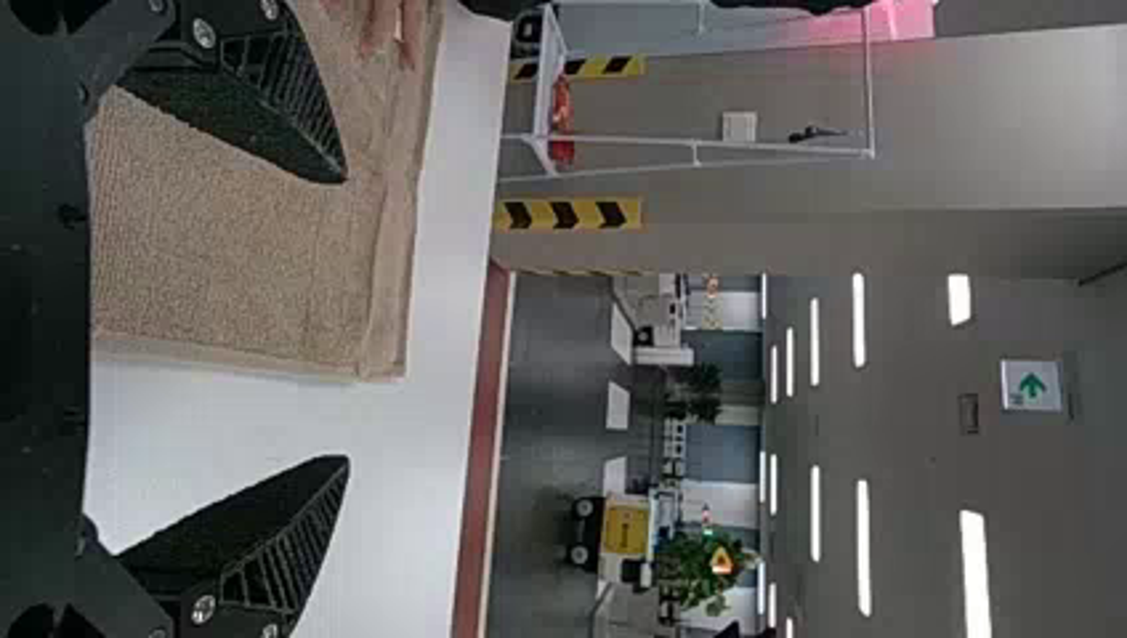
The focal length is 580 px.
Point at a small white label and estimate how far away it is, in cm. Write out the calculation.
Pixel: (1029, 378)
Edge pixels: (1032, 362), (1032, 410)
Span in pixels = 410 - 362 = 48 px
Real span ≈ 21.9 cm
Distance = focal length · real span / span in pixels = 580 · 21.9 / 48 = 264.6 cm
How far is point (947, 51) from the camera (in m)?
2.087
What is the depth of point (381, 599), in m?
0.450
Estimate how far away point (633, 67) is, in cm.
235.6
